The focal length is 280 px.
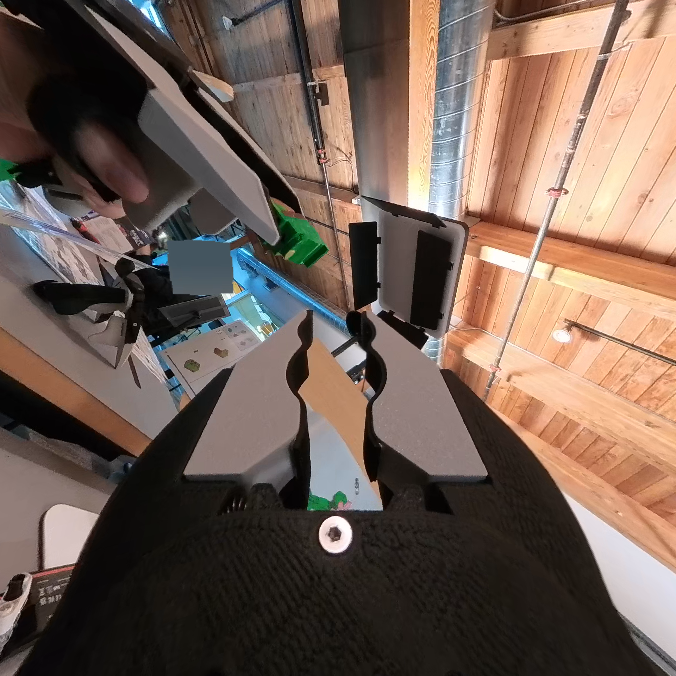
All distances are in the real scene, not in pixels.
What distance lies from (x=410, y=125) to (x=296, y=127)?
102.29 inches

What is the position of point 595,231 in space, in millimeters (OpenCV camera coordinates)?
(1844, -760, 2031)

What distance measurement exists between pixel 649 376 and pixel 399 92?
2.87 m

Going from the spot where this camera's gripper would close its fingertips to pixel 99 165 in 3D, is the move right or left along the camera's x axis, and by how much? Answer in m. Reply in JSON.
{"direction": "left", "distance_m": 0.099}

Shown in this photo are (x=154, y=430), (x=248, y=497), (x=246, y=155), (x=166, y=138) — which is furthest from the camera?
(x=154, y=430)

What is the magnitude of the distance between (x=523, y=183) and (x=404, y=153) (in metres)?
0.96

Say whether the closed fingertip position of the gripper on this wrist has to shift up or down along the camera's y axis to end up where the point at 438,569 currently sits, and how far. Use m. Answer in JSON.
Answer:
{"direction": "down", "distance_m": 0.051}

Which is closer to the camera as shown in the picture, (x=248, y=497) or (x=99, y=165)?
(x=248, y=497)

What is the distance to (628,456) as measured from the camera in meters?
2.75

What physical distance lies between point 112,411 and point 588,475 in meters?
4.44

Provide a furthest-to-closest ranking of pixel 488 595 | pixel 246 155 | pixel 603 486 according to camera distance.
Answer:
pixel 603 486 → pixel 246 155 → pixel 488 595

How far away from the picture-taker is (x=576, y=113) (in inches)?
70.44

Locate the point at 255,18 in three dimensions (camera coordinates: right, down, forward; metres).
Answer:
(-1.000, -3.887, 3.451)

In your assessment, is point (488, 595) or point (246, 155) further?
point (246, 155)

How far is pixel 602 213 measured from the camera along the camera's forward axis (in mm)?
1950

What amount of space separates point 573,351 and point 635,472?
1.43 metres

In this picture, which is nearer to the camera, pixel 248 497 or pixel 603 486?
pixel 248 497

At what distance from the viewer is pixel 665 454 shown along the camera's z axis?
216.9cm

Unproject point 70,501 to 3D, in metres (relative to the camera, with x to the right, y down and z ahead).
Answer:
(-0.314, 0.192, 0.333)

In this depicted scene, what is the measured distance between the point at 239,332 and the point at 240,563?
0.42 m

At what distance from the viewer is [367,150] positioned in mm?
1972

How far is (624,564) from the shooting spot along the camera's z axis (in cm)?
272.0

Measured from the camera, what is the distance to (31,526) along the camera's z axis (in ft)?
0.89

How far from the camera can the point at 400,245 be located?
0.62m

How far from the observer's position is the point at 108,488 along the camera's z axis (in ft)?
1.34

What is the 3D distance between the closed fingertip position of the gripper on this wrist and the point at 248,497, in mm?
104

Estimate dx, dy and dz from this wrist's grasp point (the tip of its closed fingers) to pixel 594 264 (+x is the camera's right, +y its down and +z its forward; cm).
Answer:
(176.3, -49.4, 179.9)
